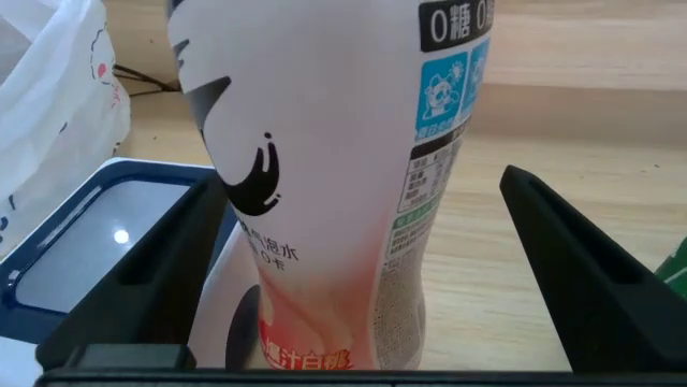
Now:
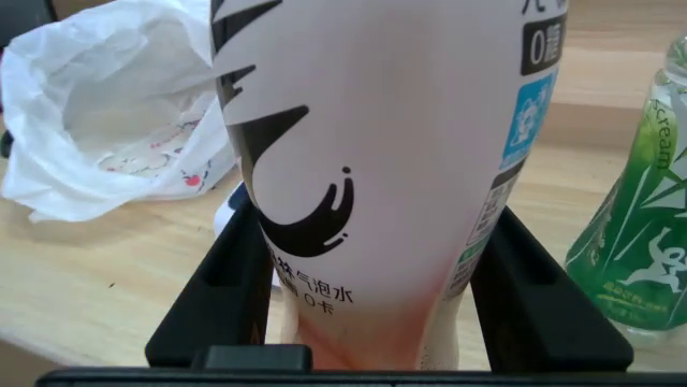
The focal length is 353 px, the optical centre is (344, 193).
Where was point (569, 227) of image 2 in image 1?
hidden
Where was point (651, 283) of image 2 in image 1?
out of view
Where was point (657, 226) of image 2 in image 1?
out of view
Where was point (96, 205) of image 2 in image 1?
out of view
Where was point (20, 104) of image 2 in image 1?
out of view
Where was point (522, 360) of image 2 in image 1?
on the gripper
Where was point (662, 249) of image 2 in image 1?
out of view
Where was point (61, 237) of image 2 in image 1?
out of view
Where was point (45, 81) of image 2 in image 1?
out of view
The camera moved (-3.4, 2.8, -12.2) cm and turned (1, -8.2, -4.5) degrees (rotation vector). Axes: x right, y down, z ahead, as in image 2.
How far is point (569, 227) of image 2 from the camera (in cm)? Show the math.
Match in image 1: hidden, so can't triangulate
Depth by eye ≈ 31.7 cm
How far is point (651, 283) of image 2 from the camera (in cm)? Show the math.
Match in image 1: out of view, so can't triangulate
Depth by eye ≈ 20.3 cm
